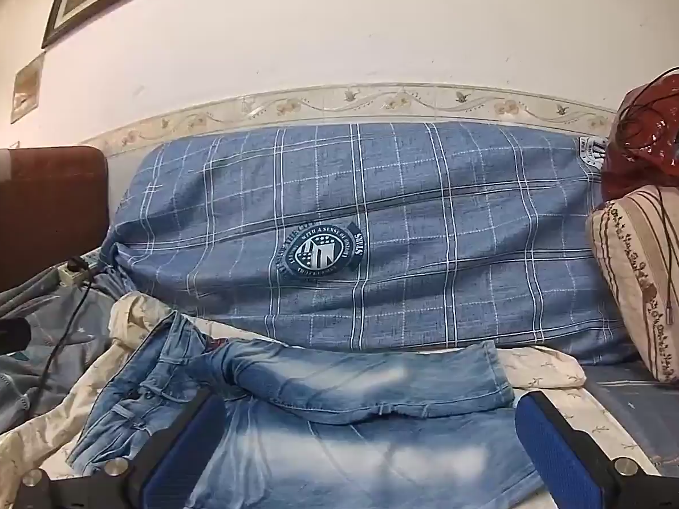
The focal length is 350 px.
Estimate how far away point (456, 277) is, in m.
0.59
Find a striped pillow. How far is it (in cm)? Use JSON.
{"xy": [641, 277], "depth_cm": 39.8}
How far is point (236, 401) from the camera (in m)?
0.45
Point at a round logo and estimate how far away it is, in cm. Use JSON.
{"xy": [312, 252], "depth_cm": 61.3}
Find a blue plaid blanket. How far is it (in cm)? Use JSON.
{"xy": [366, 236], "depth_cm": 62.1}
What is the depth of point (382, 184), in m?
0.63
